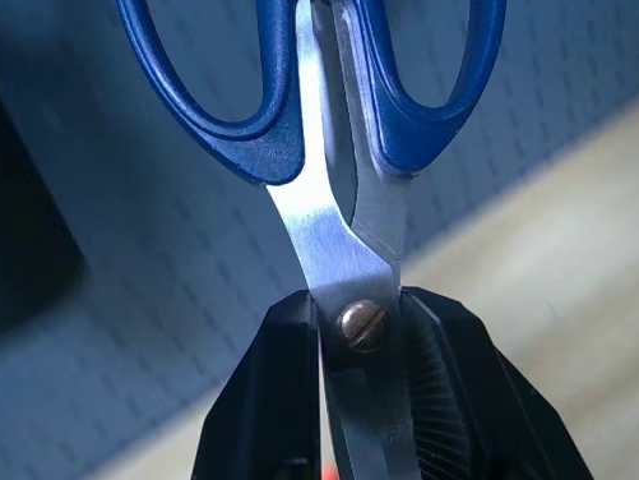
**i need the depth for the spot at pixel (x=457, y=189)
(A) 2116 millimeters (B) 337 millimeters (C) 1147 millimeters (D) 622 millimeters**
B

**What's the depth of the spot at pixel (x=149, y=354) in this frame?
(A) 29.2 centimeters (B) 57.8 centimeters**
A

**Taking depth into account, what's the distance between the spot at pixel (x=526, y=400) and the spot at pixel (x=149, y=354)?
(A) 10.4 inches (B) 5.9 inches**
A

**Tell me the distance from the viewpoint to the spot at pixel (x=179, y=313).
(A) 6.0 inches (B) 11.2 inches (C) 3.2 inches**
B

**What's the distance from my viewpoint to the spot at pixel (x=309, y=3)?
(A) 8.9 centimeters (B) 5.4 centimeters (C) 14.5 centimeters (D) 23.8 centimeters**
A

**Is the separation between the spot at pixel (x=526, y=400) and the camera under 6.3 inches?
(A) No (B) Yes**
B

